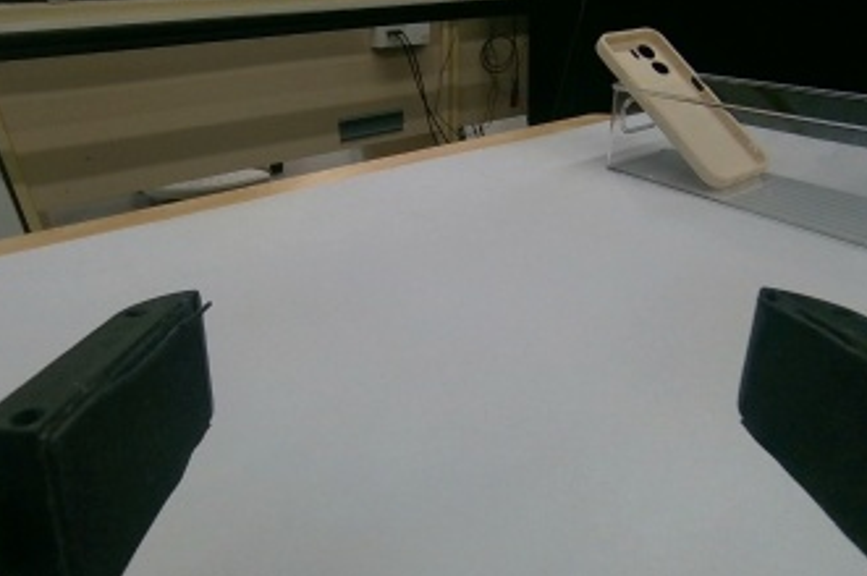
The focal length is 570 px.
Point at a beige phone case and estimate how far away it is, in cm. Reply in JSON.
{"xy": [682, 106], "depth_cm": 48.1}
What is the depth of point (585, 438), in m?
0.222
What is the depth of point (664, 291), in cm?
31.6
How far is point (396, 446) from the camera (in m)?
0.222
